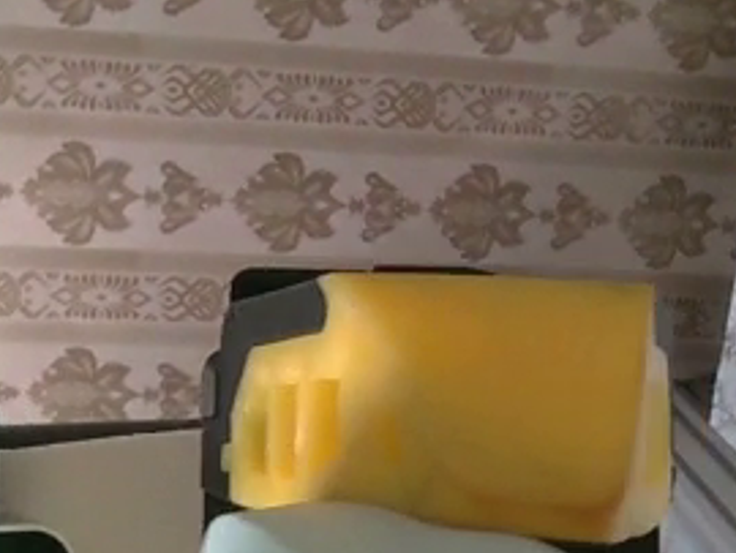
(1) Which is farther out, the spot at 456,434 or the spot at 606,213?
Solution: the spot at 606,213
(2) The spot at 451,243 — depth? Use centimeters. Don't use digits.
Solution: seventy-five centimetres
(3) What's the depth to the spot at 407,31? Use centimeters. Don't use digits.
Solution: seventy centimetres
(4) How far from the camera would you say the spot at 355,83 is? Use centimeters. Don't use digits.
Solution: seventy-one centimetres
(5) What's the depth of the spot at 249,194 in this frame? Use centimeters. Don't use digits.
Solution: seventy-two centimetres
